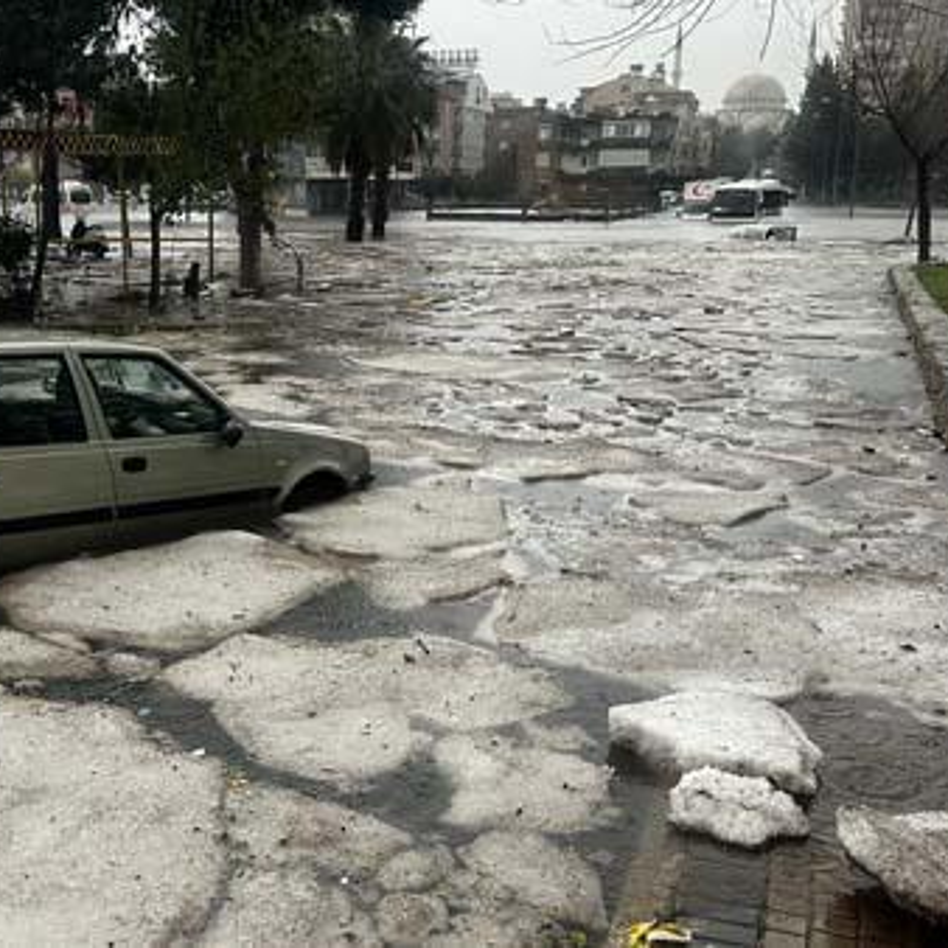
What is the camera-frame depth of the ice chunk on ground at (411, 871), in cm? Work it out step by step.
Opposite edges: (376, 880), (454, 857)
Physical span across the line of sight ≈ 24.5 cm
Span in the image = √((454 - 376)² + (880 - 857)²) = 81 px
Focal length ≈ 1280 px
Depth = focal length × physical span / span in the image = 1280 × 24.5 / 81 = 387.2 cm
